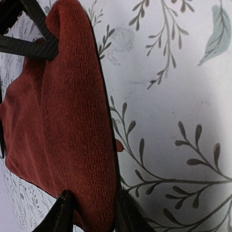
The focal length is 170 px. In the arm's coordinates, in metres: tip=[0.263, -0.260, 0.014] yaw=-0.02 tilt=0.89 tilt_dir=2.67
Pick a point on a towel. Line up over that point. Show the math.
Towel: at (66, 120)
Spot straight below the gripper: (94, 196)
Error right in the picture ~ -0.011 m
Error up in the picture ~ 0.048 m
Picture right, in the arm's axes = (cos(yaw), sin(yaw)) = (cos(-0.02), sin(-0.02)) = (1.000, -0.020)
Picture up, in the arm's axes = (-sin(yaw), cos(yaw)) = (0.020, 1.000)
Move = error right * picture right + error up * picture up = -0.011 * (1.000, -0.020) + 0.048 * (0.020, 1.000) = (-0.010, 0.048) m
Goal = tip + move = (0.263, -0.260) + (-0.010, 0.048) = (0.253, -0.212) m
Distance to move = sqrt((-0.010)**2 + 0.048**2) = 0.049 m
Lined up already (within 0.02 m)? 0.049 >= 0.02, so no
